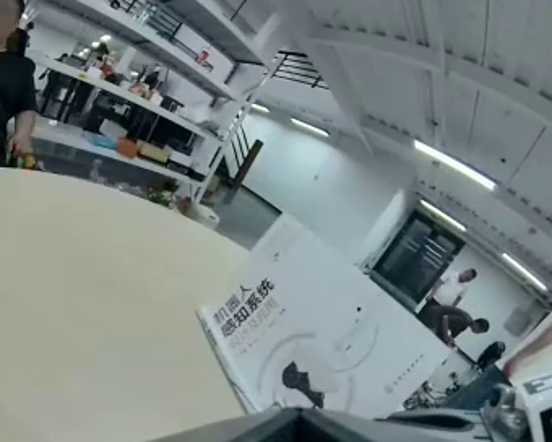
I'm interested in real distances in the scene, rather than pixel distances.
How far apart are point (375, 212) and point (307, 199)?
1499 millimetres

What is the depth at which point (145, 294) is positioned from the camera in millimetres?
308

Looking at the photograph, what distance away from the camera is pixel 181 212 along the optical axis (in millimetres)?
2233

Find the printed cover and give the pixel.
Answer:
(315,337)

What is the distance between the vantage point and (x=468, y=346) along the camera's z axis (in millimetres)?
4149

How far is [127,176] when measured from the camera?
2.33 m

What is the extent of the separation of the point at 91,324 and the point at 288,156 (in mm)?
5833

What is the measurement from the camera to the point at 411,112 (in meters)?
3.24

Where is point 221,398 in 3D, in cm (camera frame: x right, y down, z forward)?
(-6.1, 17.8, 20.6)

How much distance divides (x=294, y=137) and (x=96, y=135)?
4.64 m

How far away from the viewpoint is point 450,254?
15.444 ft

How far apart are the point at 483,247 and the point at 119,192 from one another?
620.5 centimetres

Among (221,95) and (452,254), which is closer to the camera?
(221,95)

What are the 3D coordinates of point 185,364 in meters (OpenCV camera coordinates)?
(-0.102, 0.149, 0.228)

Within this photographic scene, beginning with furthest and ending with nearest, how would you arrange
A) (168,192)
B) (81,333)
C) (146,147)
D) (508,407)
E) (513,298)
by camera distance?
1. (513,298)
2. (168,192)
3. (146,147)
4. (81,333)
5. (508,407)

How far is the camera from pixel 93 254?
1.096 feet

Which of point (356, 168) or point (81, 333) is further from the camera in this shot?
point (356, 168)

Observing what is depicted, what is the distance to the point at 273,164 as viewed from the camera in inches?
235.09
